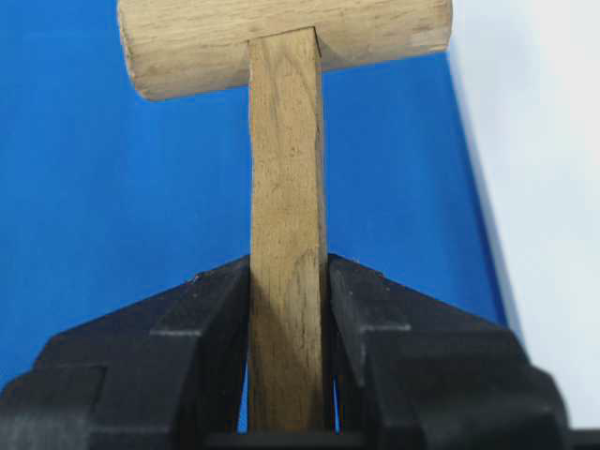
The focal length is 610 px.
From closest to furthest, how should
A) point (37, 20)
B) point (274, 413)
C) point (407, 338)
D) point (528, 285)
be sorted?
point (407, 338) → point (274, 413) → point (528, 285) → point (37, 20)

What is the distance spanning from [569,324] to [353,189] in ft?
0.392

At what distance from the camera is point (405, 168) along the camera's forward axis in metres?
0.318

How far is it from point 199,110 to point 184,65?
19.0 centimetres

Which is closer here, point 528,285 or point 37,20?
point 528,285

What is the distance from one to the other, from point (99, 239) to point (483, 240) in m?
0.192

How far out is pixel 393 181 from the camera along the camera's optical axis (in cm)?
31.4

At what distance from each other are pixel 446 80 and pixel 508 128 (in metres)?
0.047

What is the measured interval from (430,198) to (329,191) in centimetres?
5.1

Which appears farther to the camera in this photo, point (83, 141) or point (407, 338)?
point (83, 141)

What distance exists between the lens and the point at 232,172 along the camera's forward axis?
12.75 inches

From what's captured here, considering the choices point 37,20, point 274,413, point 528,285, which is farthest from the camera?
point 37,20

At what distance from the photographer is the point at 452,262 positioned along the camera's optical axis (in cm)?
29.1

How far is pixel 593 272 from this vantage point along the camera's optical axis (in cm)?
28.1

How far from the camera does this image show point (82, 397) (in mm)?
68

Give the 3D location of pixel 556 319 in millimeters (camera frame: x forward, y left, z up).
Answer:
(273, -117, -38)

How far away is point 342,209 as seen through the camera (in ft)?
1.013

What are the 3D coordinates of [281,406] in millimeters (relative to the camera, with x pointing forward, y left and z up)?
(123, 3, -35)

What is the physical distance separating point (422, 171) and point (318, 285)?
0.202m

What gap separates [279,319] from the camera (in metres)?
0.129

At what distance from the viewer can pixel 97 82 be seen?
359 mm

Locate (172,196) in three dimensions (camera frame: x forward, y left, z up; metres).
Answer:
(0.320, 0.065, 0.019)
